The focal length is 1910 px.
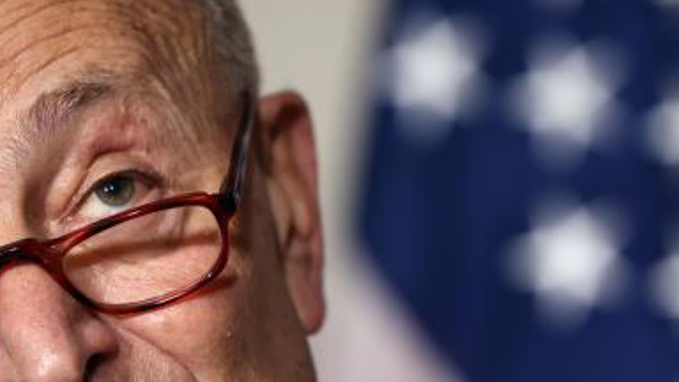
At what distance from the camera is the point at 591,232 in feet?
12.4

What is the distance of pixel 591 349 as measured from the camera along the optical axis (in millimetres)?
3770

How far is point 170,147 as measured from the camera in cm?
176

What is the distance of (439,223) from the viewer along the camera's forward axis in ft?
12.6

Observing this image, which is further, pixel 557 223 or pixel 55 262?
pixel 557 223

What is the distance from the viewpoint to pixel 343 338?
12.5 ft

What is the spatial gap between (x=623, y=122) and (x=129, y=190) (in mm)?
2213

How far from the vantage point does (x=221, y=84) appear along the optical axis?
6.11 ft

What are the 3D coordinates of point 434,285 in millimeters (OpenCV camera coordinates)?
(188, 188, 3815)

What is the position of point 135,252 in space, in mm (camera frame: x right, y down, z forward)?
(-182, 54, 1696)

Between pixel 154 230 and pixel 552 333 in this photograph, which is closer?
pixel 154 230

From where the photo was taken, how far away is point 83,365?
1.59m

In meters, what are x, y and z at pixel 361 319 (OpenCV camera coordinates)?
(0.04, 0.25, 3.79)

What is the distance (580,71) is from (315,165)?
188 cm

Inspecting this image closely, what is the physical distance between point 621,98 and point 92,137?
7.40ft

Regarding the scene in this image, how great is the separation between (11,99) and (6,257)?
6.0 inches

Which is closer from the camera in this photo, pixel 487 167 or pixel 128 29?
pixel 128 29

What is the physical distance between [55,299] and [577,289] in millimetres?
2286

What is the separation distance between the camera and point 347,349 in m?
3.80

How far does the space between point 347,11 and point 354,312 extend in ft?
2.17

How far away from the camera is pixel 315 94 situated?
13.2 ft
